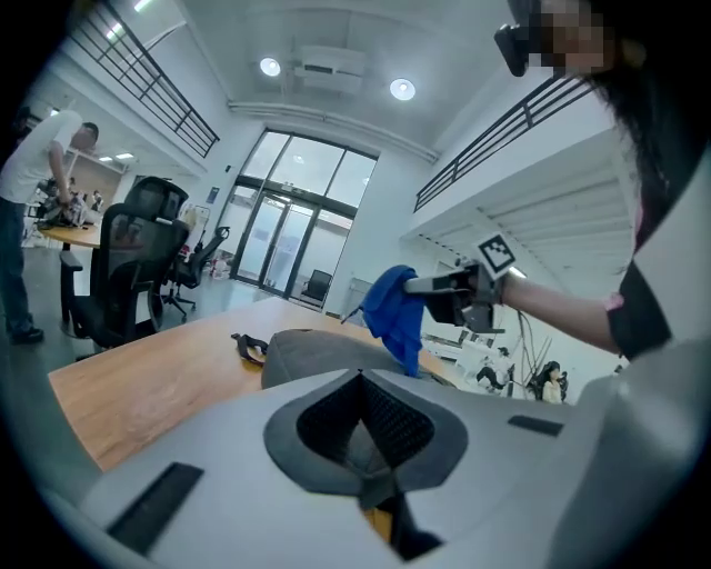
- the cloth at (396, 311) further than 0.6 m from cam
Return JSON.
- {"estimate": false}
- Estimate how far from the lens the point at (371, 242) is. I need it in m. Return JSON.
- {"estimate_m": 3.903}
- Is the point at (248, 297) nearer than 6 m to the camera or not? Return JSON.
- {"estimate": true}
- By how much does the camera's distance to the point at (347, 266) exceed its distance to the point at (387, 340) (m)? Return JSON.
- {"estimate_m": 3.589}
